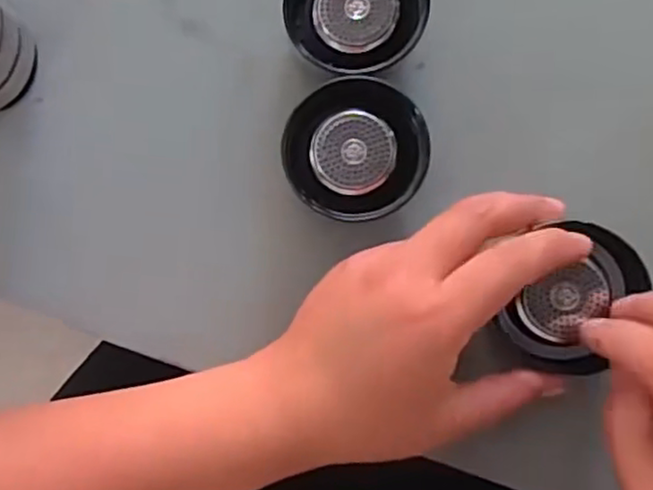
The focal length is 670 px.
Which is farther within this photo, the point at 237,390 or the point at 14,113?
the point at 14,113

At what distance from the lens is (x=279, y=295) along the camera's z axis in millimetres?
355

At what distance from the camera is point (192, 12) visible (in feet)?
1.150

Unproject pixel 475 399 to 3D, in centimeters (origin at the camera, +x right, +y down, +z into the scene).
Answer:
(6.1, 6.5, 30.0)

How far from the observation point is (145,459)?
0.295 m

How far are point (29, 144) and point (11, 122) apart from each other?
16 mm

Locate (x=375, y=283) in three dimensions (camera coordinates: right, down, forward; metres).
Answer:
(0.019, 0.016, 0.293)

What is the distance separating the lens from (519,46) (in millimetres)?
361

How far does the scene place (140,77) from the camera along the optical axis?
350mm

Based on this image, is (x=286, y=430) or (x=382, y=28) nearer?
(x=286, y=430)

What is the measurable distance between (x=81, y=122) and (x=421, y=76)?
0.184 metres

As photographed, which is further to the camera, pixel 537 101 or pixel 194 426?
pixel 537 101

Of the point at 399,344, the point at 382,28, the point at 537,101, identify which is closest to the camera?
the point at 399,344

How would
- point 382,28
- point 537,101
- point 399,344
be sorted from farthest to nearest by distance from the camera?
1. point 537,101
2. point 382,28
3. point 399,344

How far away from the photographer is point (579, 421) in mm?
332

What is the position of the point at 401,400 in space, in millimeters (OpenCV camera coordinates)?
(29, 64, 286)

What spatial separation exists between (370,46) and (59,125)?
0.171 metres

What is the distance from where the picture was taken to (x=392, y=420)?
0.289 m

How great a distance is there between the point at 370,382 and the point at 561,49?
0.202 metres

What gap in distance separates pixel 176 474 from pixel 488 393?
141mm

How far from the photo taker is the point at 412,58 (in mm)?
356

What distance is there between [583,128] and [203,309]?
8.55 inches

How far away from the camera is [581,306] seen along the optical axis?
32.3 centimetres
